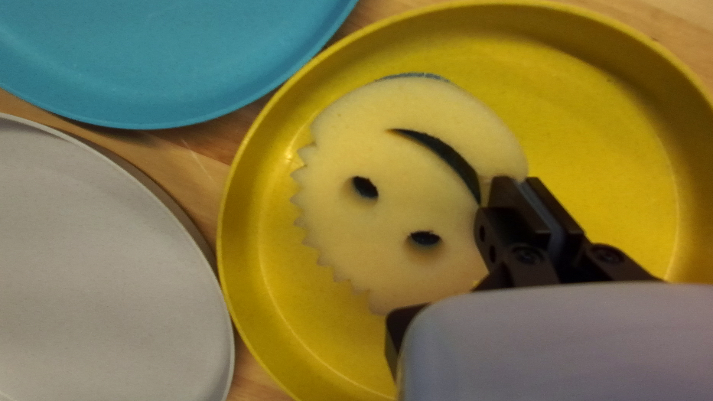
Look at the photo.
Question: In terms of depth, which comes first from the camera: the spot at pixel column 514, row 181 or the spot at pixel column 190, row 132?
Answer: the spot at pixel column 514, row 181

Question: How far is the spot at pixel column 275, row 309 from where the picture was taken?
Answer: 0.239 m

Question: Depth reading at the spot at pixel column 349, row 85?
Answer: 0.189 m

